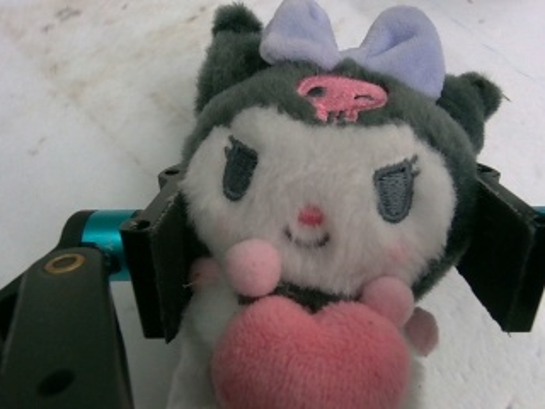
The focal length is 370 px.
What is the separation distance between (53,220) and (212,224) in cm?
6.0

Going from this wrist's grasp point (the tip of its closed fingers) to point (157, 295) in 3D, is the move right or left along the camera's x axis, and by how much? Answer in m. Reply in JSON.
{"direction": "left", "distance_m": 0.038}

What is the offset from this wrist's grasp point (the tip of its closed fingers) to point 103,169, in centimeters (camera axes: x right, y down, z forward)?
(-6.9, -2.0, 0.9)

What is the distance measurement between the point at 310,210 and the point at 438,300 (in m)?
0.073

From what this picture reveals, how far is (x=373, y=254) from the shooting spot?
0.073m

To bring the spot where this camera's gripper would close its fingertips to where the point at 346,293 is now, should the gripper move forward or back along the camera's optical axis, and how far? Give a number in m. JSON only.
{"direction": "back", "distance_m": 0.038}

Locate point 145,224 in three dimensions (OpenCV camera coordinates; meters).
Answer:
(-0.025, 0.004, 0.074)

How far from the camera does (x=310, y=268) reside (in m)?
0.074

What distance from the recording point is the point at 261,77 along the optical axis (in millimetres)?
86

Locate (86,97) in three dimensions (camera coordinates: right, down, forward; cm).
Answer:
(-6.4, -3.7, 13.0)

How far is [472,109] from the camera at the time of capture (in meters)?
0.093

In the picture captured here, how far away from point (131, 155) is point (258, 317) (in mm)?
81

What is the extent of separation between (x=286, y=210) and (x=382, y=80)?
0.039 meters

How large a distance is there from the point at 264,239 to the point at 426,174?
36 millimetres

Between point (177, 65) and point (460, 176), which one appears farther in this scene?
point (177, 65)

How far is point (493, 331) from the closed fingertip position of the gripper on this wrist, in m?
0.067

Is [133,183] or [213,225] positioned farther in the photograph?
[133,183]

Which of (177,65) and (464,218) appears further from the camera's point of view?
(177,65)

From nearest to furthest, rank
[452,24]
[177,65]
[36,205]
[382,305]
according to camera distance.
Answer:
1. [382,305]
2. [36,205]
3. [177,65]
4. [452,24]

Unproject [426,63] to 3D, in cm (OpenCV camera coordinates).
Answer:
(3.8, -3.5, 8.9)

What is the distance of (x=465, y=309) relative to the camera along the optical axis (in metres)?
0.120

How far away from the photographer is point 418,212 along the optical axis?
76mm

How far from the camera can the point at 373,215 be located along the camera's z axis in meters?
0.073

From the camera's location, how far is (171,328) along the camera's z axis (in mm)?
80

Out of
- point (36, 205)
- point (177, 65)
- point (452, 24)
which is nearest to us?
point (36, 205)

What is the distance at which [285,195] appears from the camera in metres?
0.074

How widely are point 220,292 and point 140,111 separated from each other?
0.262ft
